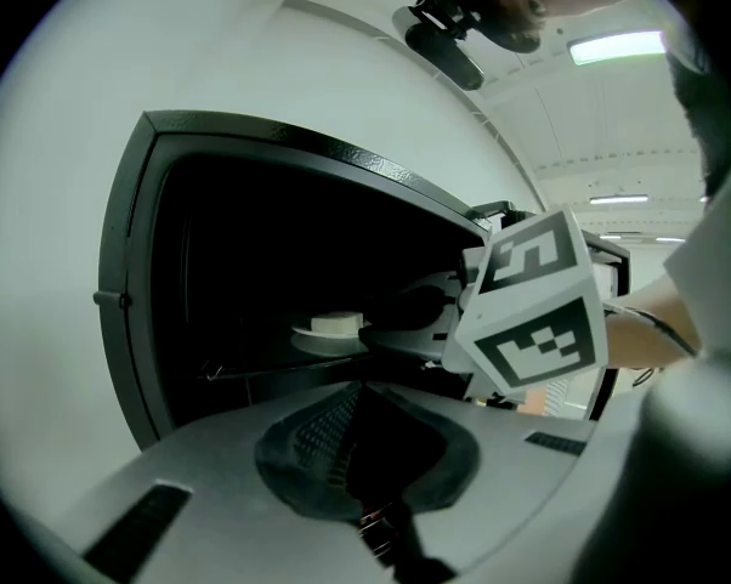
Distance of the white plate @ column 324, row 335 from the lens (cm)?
23.8
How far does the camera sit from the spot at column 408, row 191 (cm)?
14.2
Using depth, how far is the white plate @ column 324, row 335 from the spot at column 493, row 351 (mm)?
204
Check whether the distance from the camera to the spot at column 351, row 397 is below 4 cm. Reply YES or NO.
NO
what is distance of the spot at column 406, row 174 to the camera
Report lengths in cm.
13.9
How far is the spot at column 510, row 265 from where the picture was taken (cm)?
7.7
